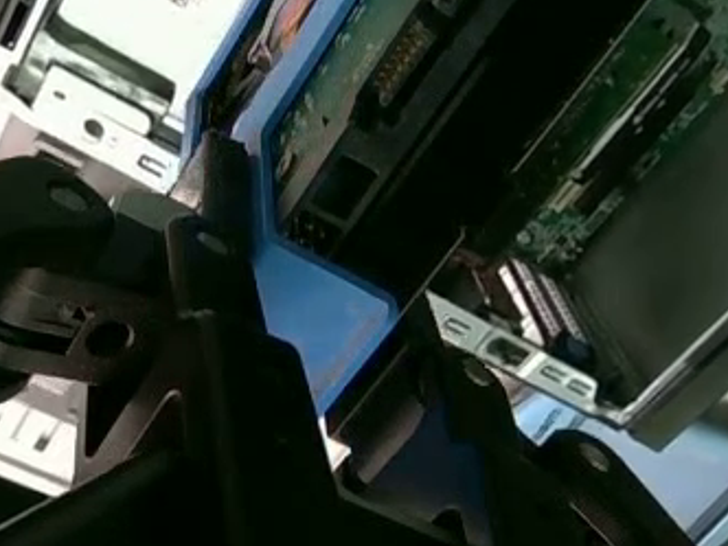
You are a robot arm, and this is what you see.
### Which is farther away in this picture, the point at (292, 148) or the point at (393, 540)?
point at (292, 148)

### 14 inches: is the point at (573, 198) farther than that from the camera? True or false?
True

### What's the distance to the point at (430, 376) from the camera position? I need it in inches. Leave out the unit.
5.2

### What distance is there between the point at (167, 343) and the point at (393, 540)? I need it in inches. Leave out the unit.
1.3

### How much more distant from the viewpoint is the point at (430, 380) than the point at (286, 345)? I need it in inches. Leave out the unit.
1.2

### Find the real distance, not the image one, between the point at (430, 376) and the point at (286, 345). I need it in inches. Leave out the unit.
1.5

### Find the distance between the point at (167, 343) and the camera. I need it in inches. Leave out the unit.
3.9

